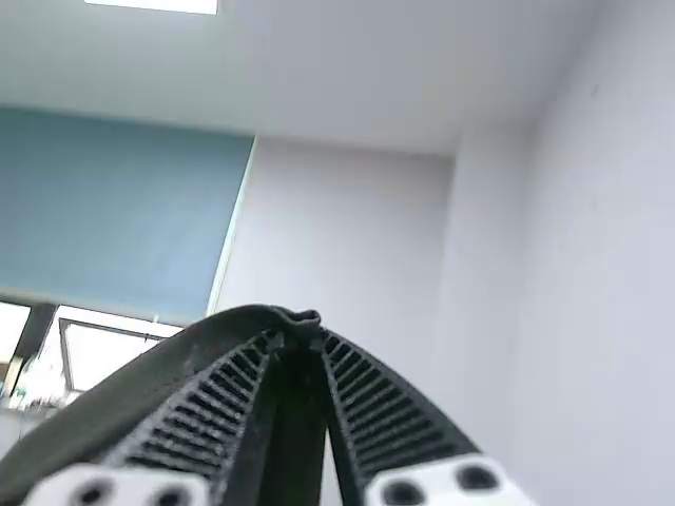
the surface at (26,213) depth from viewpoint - 2.37 m.
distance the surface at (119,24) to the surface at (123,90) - 0.38 m.
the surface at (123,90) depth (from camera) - 2.23 m.
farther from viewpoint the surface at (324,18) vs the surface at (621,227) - The surface at (324,18).
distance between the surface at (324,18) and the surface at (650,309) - 1.33 m.
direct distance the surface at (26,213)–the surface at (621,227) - 2.51 m.
